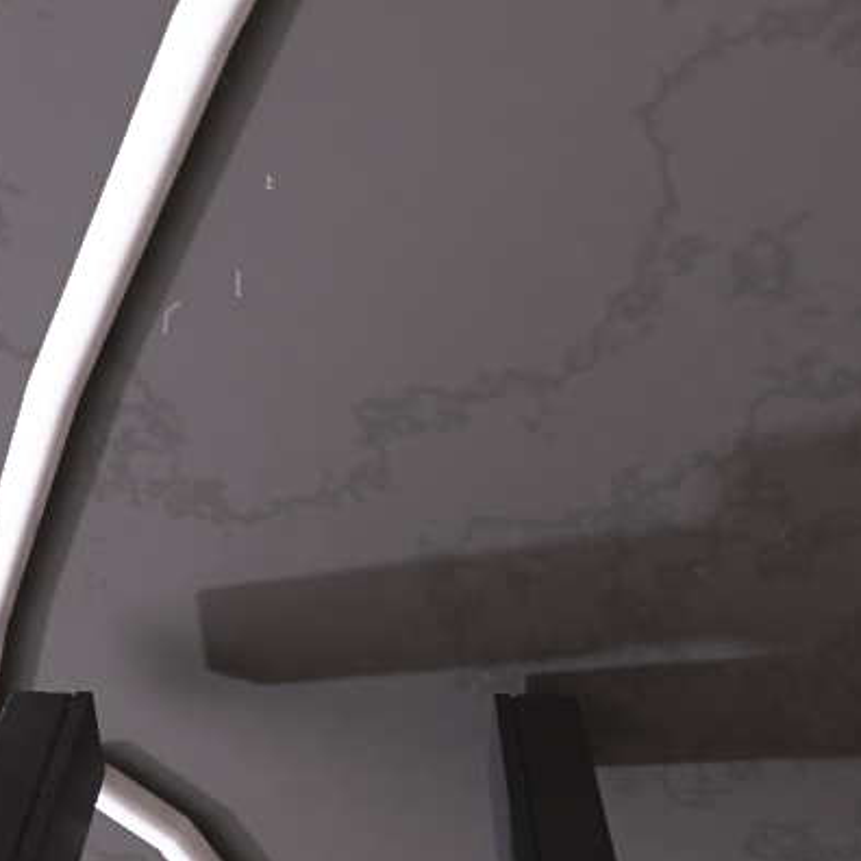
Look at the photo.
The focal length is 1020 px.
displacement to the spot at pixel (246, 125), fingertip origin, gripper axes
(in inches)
0.1 inches to the left; 3.1 inches up; 0.3 inches forward.
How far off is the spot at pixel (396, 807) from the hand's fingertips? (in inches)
Approx. 1.0 inches.
